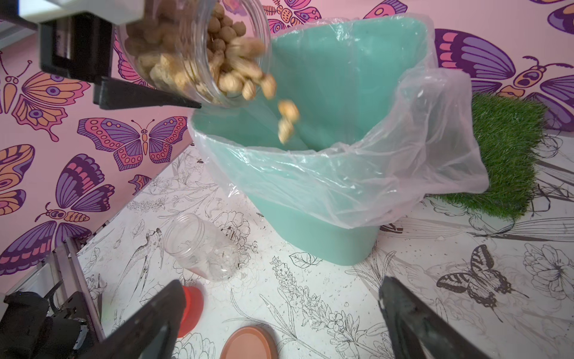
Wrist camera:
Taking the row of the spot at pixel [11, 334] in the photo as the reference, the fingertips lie above it.
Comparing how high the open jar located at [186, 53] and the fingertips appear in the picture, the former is higher.
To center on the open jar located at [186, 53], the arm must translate left.
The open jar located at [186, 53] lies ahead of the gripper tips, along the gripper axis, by 4.2 in.
